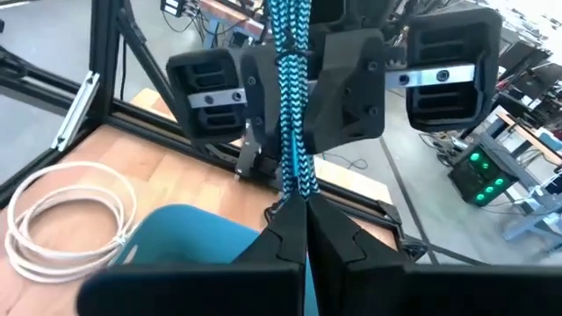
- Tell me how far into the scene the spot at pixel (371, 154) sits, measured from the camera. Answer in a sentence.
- The spot at pixel (371, 154) has a depth from the camera of 10.0 ft.
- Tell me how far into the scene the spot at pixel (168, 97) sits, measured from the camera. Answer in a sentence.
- The spot at pixel (168, 97) has a depth from the camera of 1.8 ft.
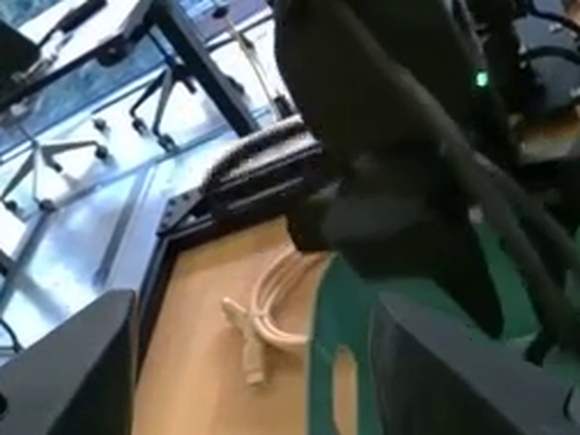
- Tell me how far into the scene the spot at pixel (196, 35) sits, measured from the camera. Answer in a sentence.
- The spot at pixel (196, 35) has a depth from the camera of 8.0 ft.
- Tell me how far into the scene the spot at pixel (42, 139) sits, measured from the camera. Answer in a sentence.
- The spot at pixel (42, 139) has a depth from the camera of 12.9 ft.
